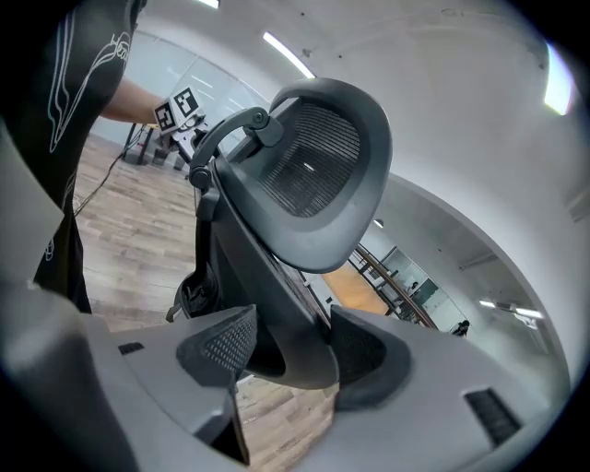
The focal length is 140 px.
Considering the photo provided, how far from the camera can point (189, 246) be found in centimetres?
139.3

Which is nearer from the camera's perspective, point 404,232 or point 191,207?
point 191,207

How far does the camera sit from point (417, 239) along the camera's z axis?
4.834 m

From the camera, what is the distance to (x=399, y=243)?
20.258 ft

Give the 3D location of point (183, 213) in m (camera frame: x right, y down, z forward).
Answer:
(-1.692, -0.359, 1.767)

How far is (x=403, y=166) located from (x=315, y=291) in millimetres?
2469

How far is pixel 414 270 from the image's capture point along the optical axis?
5.819 meters

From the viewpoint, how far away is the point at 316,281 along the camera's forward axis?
2198 mm

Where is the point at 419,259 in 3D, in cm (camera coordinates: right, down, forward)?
(586.3, 106.1, 524.3)

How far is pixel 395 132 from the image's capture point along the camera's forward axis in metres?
1.919

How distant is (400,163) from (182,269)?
3222 mm

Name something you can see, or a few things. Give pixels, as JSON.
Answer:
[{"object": "backrest", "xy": [313, 167]}]

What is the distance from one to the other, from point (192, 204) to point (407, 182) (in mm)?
3539

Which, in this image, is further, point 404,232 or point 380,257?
point 380,257

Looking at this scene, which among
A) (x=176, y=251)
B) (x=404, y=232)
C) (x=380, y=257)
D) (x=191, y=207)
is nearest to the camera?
(x=176, y=251)

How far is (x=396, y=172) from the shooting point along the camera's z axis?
1.780m

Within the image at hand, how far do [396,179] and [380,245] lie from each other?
640.1 centimetres

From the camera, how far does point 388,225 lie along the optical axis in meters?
6.091
